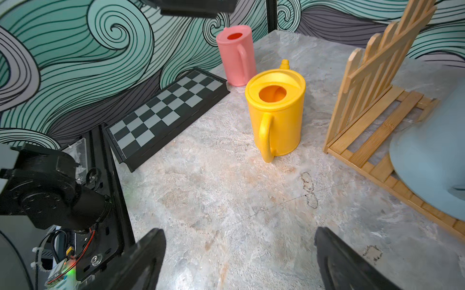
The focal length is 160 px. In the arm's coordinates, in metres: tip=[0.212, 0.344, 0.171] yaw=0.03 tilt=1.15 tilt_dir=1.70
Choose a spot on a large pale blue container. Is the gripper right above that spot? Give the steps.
Large pale blue container: pixel (427, 149)
Where the gripper would land: (263, 263)
Gap right in the image ≈ 0.206 m
Gap up in the image ≈ 0.095 m
Image right, in the arm's axes = (cos(yaw), sin(yaw)) = (cos(0.03), sin(0.03)) = (1.000, 0.030)
Image up, in the arm's axes = (-sin(yaw), cos(yaw)) = (-0.030, 1.000)
Move = gap right × image right + gap up × image up = 0.206 × (1.000, 0.030) + 0.095 × (-0.030, 1.000) = (0.203, 0.101) m
New position = tip + move = (0.212, 0.344) + (0.203, 0.101) = (0.415, 0.445) m
Length of the move = √(0.203² + 0.101²) = 0.227 m
Lined up (within 0.02 m)? 0.227 ≥ 0.02, so no
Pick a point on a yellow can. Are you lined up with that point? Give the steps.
Yellow can: pixel (275, 90)
Where the gripper would land: (263, 263)
Gap right in the image ≈ 0.049 m
Gap up in the image ≈ 0.214 m
Image right, in the arm's axes = (cos(yaw), sin(yaw)) = (cos(0.03), sin(0.03)) = (1.000, 0.030)
Image up, in the arm's axes = (-sin(yaw), cos(yaw)) = (-0.030, 1.000)
Move = gap right × image right + gap up × image up = 0.049 × (1.000, 0.030) + 0.214 × (-0.030, 1.000) = (0.043, 0.215) m
New position = tip + move = (0.212, 0.344) + (0.043, 0.215) = (0.255, 0.559) m
Length of the move = √(0.043² + 0.215²) = 0.219 m
Lined up (within 0.02 m)? 0.219 ≥ 0.02, so no
